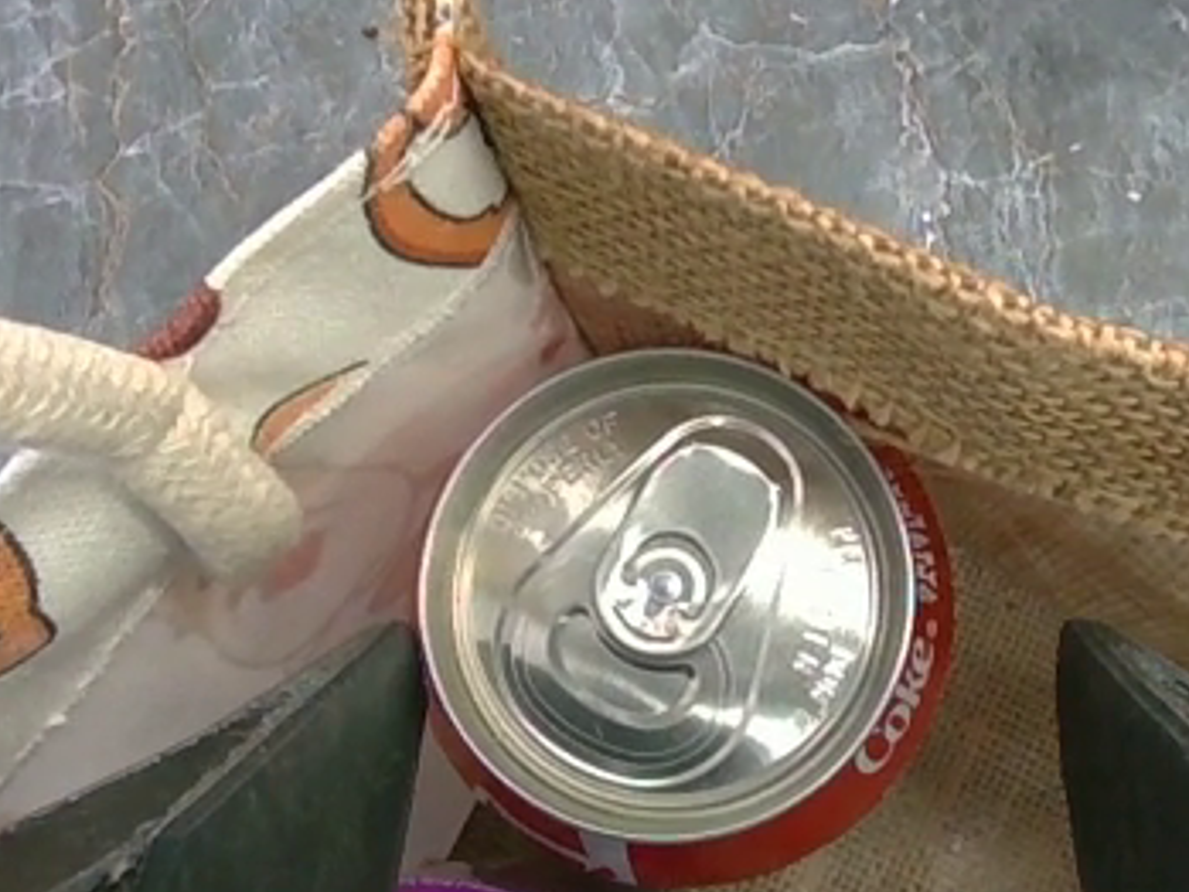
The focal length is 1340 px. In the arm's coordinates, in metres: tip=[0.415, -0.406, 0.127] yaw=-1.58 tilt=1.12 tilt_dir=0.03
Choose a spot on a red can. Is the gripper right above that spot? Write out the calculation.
Red can: at (689, 590)
Where the gripper would land: (732, 649)
Gap right in the image ~ -0.003 m
Gap up in the image ~ 0.005 m
Image right, in the arm's axes = (cos(yaw), sin(yaw)) = (cos(-1.58), sin(-1.58)) = (-0.009, -1.000)
Image up, in the arm's axes = (-sin(yaw), cos(yaw)) = (1.000, -0.009)
Move = gap right * image right + gap up * image up = -0.003 * (-0.009, -1.000) + 0.005 * (1.000, -0.009) = (0.005, 0.003) m
Target = tip + move = (0.415, -0.406) + (0.005, 0.003) = (0.420, -0.403) m
Length of the move = sqrt(0.005**2 + 0.003**2) = 0.006 m
Lined up (within 0.02 m)? 0.006 < 0.02, so yes
